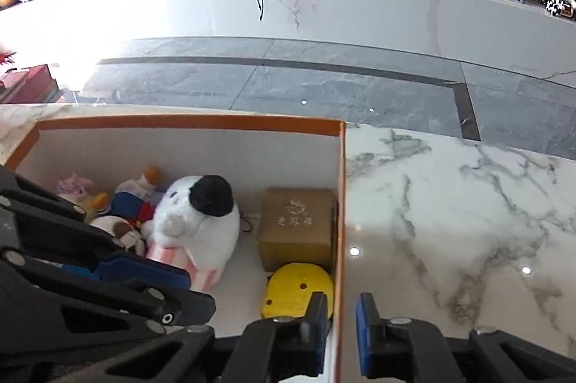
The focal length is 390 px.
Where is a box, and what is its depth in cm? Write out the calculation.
Pixel: (296, 220)
Endpoints: (294, 262), (297, 189)
Apparent size = √((297 − 294)² + (262 − 189)²) = 73 px
Physical size ≈ 6.2 cm
Depth = focal length × physical size ÷ apparent size = 390 × 6.2 ÷ 73 = 33.1 cm
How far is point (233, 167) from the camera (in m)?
0.31
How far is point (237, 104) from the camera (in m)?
1.23
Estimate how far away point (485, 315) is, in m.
0.32
